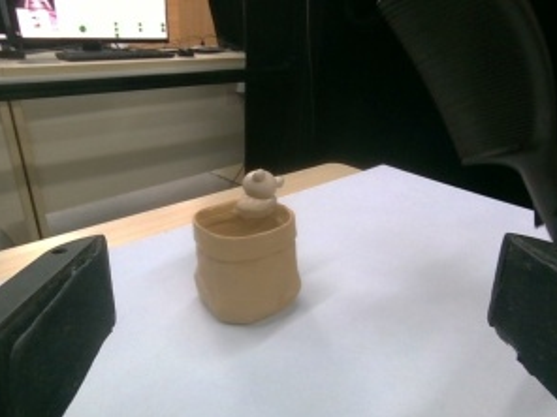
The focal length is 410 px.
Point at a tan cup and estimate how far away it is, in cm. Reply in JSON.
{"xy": [247, 273], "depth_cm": 28.8}
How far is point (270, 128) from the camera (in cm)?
146.8
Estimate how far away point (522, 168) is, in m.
0.211
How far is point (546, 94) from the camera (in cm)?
18.9
